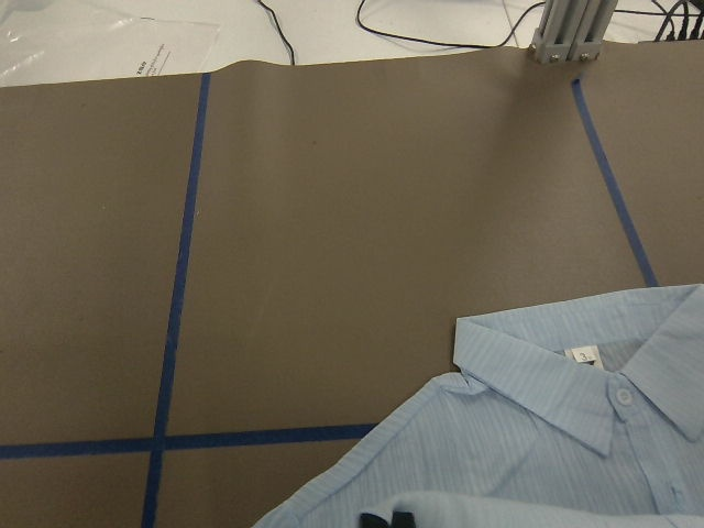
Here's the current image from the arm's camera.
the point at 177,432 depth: 15 inches.
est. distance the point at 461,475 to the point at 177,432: 8 inches.
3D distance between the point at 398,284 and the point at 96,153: 13 inches.
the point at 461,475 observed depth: 14 inches.
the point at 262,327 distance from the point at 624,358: 11 inches.
